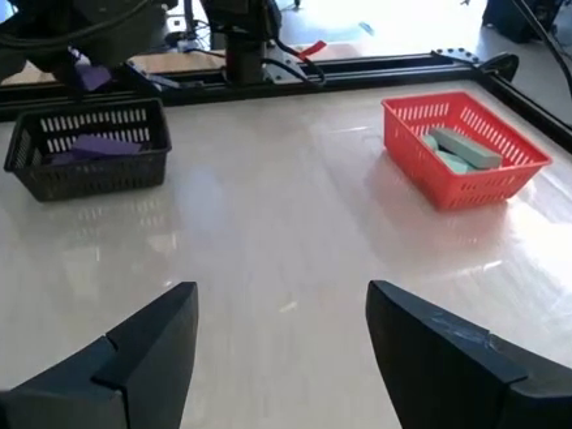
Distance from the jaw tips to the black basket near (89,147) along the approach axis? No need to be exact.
The black basket near (89,147): 35 centimetres.
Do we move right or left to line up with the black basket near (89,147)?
Left, I think.
